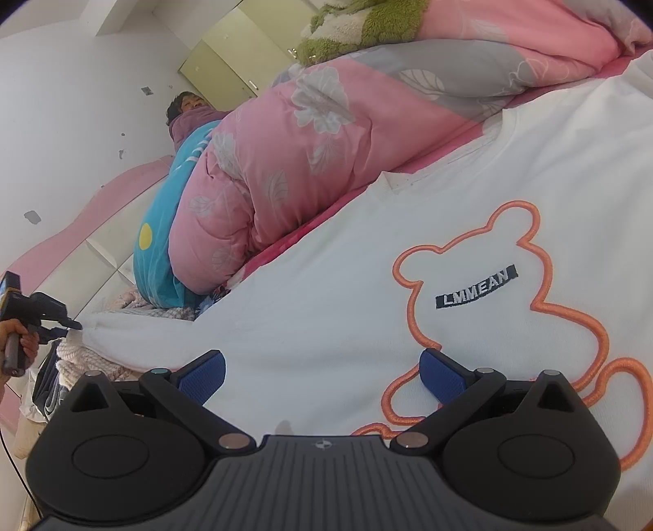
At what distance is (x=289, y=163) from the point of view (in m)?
0.383

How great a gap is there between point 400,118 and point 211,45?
2.064 meters

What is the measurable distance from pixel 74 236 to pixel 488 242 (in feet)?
4.292

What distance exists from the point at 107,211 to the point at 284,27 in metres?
1.545

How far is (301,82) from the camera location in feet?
1.170

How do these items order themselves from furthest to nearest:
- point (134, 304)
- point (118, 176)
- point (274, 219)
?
point (118, 176), point (134, 304), point (274, 219)

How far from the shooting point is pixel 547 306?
0.113 m

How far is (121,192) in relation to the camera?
1.113 meters

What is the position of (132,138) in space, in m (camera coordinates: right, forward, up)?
(-1.047, 1.304, 0.769)

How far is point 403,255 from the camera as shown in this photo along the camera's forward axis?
231mm

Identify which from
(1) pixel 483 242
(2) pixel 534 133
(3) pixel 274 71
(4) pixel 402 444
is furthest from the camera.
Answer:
(3) pixel 274 71

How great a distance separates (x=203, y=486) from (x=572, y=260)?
17.1cm

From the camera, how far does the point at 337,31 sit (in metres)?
0.297

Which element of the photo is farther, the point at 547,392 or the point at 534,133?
the point at 534,133

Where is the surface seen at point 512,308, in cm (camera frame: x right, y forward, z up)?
(9.3, 12.9, -1.4)

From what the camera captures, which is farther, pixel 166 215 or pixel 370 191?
pixel 166 215

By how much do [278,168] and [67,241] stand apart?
1.044m

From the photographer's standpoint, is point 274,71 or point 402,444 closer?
point 402,444

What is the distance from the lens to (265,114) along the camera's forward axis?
386 millimetres

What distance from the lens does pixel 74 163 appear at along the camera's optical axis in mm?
989

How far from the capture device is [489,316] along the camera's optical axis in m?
0.137

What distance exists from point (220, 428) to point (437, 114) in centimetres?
36.5

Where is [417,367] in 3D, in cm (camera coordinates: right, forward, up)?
(4.8, 14.7, -4.5)
